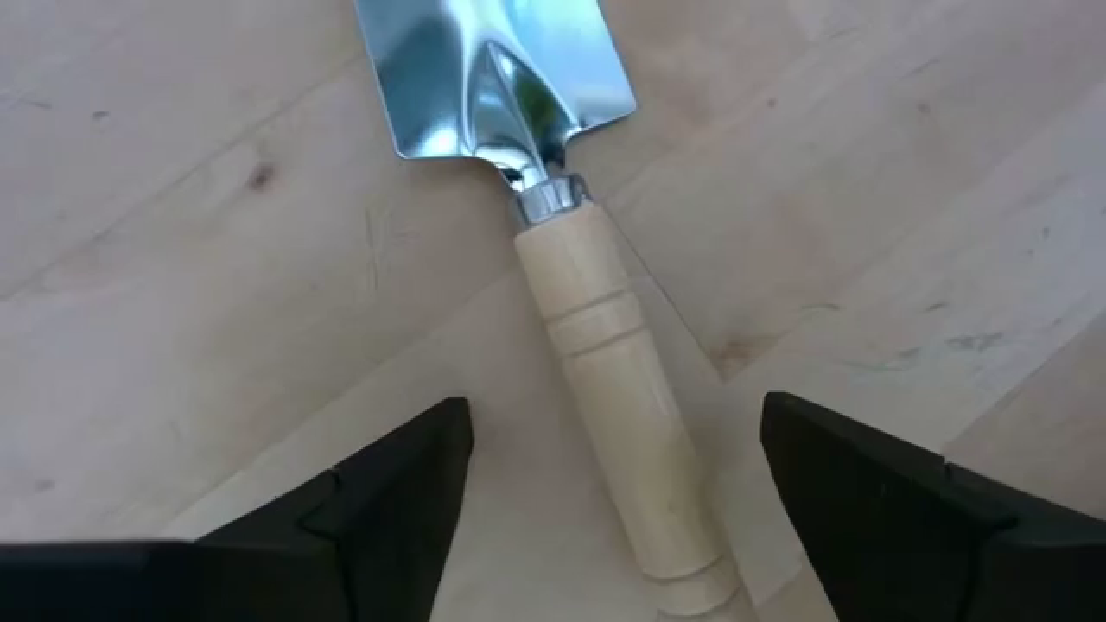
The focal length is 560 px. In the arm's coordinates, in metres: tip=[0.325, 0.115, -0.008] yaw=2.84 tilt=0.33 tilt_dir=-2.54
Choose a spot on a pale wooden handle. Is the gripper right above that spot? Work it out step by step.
Pale wooden handle: pixel (614, 406)
Spot straight below the gripper: (609, 414)
Offset right in the image ≈ -0.004 m
Offset up in the image ≈ 0.005 m
Image right, in the arm's axes = (cos(yaw), sin(yaw)) = (cos(2.84), sin(2.84)) = (-0.955, 0.297)
Image up, in the arm's axes = (-sin(yaw), cos(yaw)) = (-0.297, -0.955)
Move = offset right × image right + offset up × image up = -0.004 × (-0.955, 0.297) + 0.005 × (-0.297, -0.955) = (0.002, -0.006) m
Goal = tip + move = (0.325, 0.115) + (0.002, -0.006) = (0.327, 0.109) m
Length of the move = √(0.002² + (-0.006)²) = 0.006 m
Lined up (within 0.02 m)? 0.006 < 0.02, so yes
